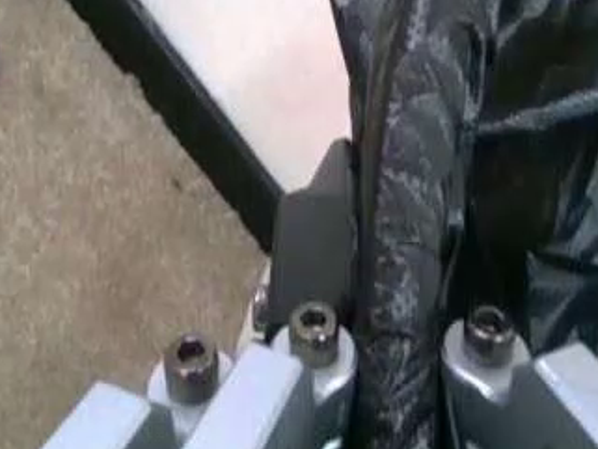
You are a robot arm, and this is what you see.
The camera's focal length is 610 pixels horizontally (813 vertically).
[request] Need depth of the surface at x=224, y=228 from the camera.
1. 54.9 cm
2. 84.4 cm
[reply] 1.
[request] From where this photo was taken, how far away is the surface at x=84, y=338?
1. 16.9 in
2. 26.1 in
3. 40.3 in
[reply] 1.
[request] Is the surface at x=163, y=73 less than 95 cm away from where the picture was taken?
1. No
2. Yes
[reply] 2.
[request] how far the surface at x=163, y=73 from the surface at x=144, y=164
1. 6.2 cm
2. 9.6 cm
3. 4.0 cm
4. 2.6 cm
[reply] 1.
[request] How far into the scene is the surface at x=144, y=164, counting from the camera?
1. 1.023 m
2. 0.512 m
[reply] 2.
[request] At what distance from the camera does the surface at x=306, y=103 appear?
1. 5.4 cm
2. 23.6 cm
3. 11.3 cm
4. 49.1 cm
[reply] 4.
